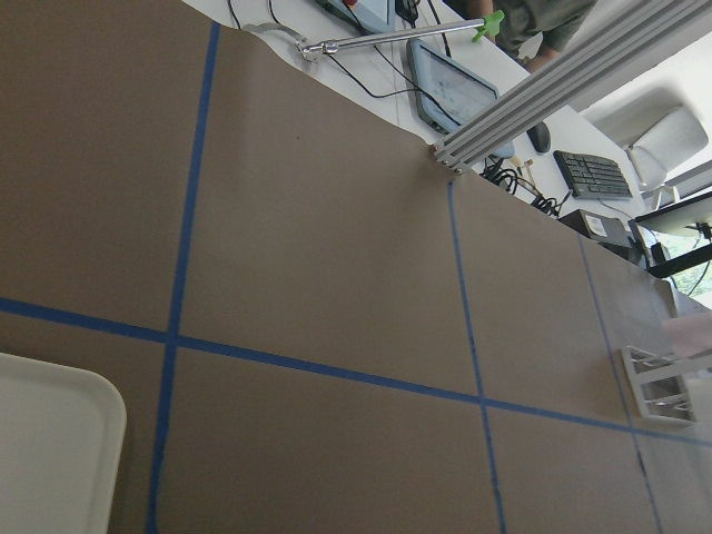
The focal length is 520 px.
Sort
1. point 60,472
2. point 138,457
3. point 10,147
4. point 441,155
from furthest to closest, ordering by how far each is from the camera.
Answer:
point 441,155
point 10,147
point 138,457
point 60,472

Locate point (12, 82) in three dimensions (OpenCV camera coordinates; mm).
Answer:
(-289, -157, 432)

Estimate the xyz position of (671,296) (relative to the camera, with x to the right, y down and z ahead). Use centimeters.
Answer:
(78.4, 6.6, 128.5)

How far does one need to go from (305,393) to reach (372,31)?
772 mm

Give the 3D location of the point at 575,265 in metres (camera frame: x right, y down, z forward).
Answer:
(0.423, -0.009, 1.000)

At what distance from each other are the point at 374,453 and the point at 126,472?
0.787 feet

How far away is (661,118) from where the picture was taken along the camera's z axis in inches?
93.71

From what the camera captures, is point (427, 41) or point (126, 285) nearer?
point (126, 285)

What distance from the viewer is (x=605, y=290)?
1044 mm

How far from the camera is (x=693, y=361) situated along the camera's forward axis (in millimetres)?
871

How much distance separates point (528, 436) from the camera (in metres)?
0.696

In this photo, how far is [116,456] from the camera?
0.369 metres

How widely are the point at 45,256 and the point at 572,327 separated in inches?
31.33

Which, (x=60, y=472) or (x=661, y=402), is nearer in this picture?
(x=60, y=472)

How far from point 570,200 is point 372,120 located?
2.769ft

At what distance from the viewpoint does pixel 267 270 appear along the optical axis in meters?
0.528

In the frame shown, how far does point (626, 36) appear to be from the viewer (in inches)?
24.19

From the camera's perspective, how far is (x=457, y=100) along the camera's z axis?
3.686 ft

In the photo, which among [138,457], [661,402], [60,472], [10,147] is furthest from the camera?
[661,402]

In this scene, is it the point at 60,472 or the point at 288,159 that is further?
the point at 288,159

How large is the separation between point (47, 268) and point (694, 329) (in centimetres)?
109.5

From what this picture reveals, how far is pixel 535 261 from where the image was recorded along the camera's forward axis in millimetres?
903

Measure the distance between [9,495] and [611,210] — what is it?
1598mm
